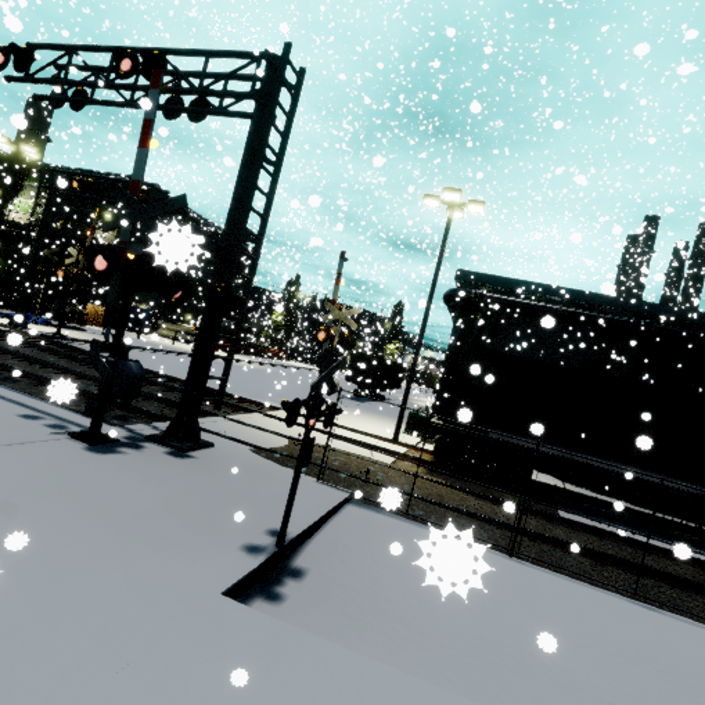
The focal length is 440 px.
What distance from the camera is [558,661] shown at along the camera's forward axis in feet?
18.2

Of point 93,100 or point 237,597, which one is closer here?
point 237,597

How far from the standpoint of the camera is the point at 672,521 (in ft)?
45.8

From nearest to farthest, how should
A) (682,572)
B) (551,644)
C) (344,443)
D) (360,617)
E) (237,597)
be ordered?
(551,644), (237,597), (360,617), (682,572), (344,443)

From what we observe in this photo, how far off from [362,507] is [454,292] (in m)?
23.7

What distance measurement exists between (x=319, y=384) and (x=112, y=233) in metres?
46.4

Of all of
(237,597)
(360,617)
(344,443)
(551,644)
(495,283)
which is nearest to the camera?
(551,644)

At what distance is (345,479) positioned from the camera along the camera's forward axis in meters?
10.00

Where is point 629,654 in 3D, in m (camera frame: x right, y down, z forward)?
(3.72, 4.06, 5.91)

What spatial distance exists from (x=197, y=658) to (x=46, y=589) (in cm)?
164

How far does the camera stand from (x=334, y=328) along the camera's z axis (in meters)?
20.4

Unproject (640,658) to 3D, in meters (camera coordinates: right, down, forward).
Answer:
(3.85, 4.09, 5.86)

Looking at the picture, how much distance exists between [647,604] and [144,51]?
1483 cm

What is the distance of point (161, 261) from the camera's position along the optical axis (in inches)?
49.3

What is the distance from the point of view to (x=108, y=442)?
28.7ft

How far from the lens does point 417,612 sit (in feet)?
19.4

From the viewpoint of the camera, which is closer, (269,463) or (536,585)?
(536,585)

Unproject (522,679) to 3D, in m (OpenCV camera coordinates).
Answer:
(1.98, 3.81, 5.12)

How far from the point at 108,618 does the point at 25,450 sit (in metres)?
4.74

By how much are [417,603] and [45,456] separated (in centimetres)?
631

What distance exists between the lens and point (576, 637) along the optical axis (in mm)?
6034

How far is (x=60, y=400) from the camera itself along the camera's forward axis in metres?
2.53

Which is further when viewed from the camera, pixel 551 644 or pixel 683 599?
pixel 683 599
